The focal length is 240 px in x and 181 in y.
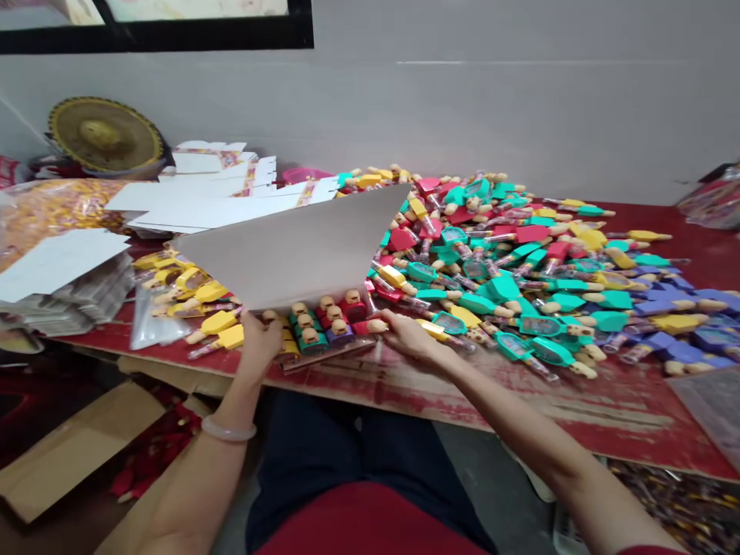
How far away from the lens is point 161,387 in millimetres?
843

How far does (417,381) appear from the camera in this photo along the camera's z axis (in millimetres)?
510

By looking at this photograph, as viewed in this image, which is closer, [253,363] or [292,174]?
[253,363]

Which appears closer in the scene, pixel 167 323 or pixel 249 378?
pixel 249 378

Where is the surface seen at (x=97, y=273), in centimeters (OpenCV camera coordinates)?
(-65.1, -1.4, 49.5)

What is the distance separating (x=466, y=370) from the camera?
1.232 feet

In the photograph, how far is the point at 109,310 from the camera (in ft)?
1.736

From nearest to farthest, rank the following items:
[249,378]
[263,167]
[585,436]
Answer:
[249,378] < [585,436] < [263,167]

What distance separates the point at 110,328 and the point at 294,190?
69.1cm

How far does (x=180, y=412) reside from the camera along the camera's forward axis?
839 mm

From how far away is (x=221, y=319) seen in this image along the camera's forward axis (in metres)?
0.536

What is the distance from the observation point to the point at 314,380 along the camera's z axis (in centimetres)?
48.6

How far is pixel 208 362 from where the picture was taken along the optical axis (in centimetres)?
48.7

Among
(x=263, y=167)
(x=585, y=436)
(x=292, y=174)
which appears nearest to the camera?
(x=585, y=436)

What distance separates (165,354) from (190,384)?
0.254m

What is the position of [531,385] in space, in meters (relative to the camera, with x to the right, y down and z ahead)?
(0.320, 0.290, 0.542)

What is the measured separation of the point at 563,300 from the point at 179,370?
103.3cm

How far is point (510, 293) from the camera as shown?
24.85 inches

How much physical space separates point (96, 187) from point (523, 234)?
1.328m

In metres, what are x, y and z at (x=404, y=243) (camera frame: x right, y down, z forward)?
(0.087, -0.119, 0.662)

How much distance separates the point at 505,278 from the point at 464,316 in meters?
0.167

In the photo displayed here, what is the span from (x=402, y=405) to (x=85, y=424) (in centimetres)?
91.4
